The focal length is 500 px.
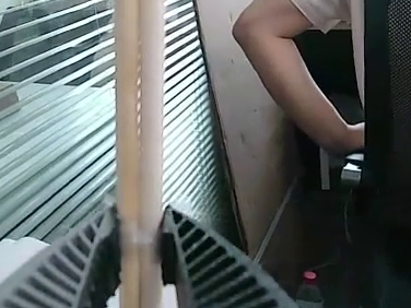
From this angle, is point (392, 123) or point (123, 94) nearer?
point (123, 94)

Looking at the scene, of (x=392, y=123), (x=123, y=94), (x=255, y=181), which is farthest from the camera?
(x=255, y=181)

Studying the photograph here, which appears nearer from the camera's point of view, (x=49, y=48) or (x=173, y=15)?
(x=49, y=48)

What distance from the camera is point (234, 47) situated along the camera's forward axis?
3.770 feet

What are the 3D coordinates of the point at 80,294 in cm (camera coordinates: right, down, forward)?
(-2.5, 2.8, 9.7)

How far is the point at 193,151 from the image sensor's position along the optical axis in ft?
3.354

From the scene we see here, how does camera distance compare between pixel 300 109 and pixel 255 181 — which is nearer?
pixel 300 109

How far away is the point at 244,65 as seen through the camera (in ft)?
3.948

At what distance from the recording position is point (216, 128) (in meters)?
1.112

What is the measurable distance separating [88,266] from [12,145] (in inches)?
20.39

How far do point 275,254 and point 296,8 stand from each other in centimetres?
75.3

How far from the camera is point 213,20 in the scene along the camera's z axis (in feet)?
3.453

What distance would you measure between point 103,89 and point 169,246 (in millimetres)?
641

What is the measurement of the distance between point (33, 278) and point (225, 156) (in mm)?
1026

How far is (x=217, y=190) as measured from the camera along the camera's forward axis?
1137 mm

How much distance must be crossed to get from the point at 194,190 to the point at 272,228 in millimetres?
390

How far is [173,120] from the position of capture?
3.092 feet

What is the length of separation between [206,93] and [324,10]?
13.29 inches

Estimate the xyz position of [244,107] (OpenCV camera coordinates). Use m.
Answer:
(0.092, -0.111, 1.199)

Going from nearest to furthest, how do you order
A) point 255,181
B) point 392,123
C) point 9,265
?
1. point 9,265
2. point 392,123
3. point 255,181

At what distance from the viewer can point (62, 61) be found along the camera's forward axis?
0.650 meters

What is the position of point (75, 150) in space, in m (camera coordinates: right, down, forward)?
(-0.182, -0.005, 0.688)

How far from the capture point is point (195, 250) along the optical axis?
11.2 centimetres
